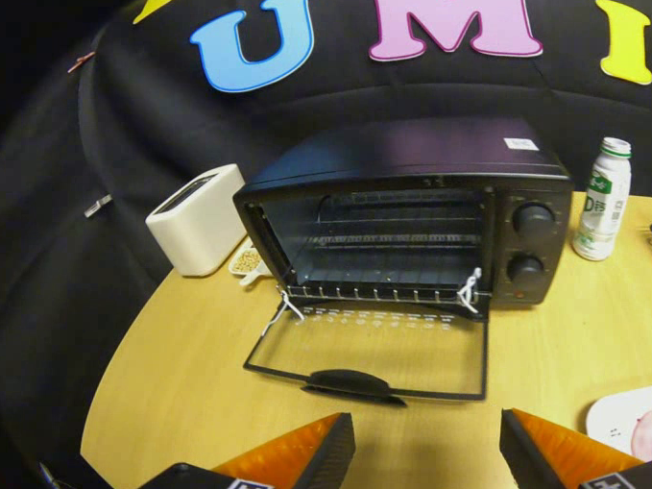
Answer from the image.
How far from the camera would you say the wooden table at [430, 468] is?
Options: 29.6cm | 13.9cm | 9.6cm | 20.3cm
20.3cm
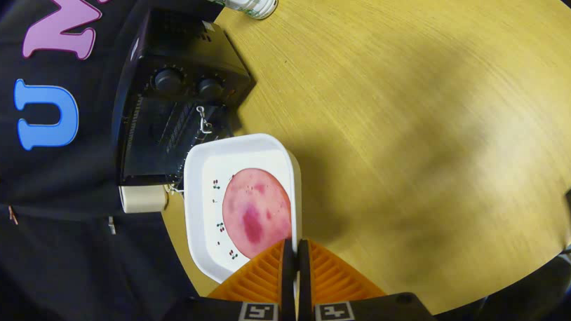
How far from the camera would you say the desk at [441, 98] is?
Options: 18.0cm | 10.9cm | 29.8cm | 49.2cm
18.0cm
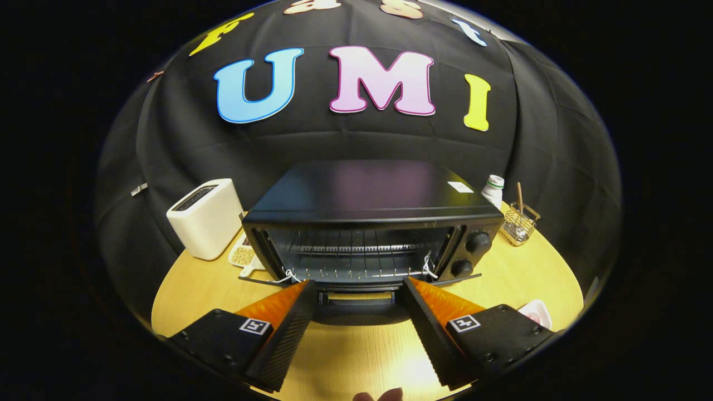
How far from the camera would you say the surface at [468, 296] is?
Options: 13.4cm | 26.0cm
26.0cm
